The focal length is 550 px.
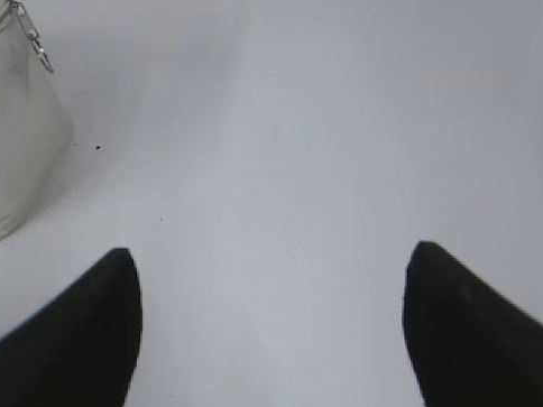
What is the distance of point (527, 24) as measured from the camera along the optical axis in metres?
0.494

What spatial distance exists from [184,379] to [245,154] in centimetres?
17.5

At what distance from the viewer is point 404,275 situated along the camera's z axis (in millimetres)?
370

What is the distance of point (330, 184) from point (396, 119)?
8.4 centimetres

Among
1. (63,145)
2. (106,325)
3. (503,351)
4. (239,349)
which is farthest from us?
(63,145)

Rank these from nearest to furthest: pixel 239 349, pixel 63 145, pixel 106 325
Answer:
1. pixel 106 325
2. pixel 239 349
3. pixel 63 145

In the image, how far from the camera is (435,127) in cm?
43.6

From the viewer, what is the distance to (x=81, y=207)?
1.363 feet

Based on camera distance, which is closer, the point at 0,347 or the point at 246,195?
the point at 0,347

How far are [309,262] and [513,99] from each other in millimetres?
224

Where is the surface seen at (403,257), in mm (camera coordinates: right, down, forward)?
(90, 37, 377)

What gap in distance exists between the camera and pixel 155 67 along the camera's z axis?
19.41 inches

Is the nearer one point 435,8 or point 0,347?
point 0,347

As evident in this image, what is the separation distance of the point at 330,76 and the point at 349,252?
0.172m

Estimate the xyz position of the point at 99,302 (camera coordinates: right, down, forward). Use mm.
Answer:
(-30, 17, 97)

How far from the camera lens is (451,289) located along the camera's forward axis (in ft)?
0.316

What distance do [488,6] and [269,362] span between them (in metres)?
0.387

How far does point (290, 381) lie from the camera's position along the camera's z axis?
0.338 m

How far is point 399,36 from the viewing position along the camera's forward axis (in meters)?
0.496

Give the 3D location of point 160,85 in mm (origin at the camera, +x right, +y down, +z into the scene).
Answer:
(-97, -103, 480)

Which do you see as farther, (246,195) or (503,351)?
(246,195)

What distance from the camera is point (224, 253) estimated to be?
0.387m
